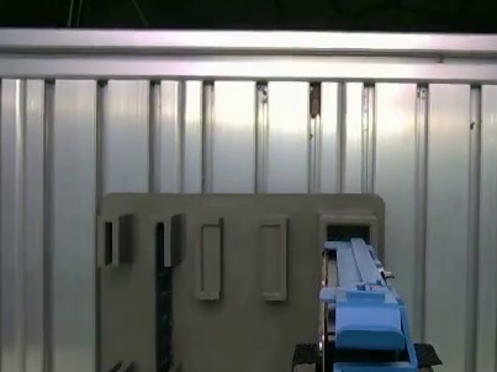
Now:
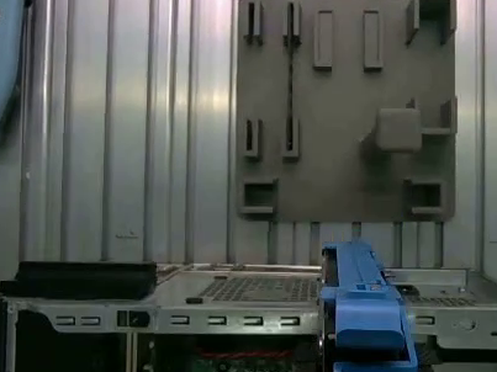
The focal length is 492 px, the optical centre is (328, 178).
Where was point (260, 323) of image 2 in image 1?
out of view
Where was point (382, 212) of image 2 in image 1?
out of view
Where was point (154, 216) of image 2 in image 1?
out of view
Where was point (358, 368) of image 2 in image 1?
moved
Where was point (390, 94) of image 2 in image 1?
[298, 327]
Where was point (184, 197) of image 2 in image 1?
out of view
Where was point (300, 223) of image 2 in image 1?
out of view
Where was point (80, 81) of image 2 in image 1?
out of view
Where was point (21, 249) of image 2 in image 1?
out of view
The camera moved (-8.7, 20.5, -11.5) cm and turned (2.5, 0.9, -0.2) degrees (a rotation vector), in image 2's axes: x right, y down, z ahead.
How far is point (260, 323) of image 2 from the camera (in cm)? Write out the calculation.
In image 1: out of view, so can't triangulate
Depth ≈ 29.4 cm
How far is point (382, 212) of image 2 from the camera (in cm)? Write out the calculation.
In image 1: out of view, so can't triangulate
Depth ≈ 46.7 cm
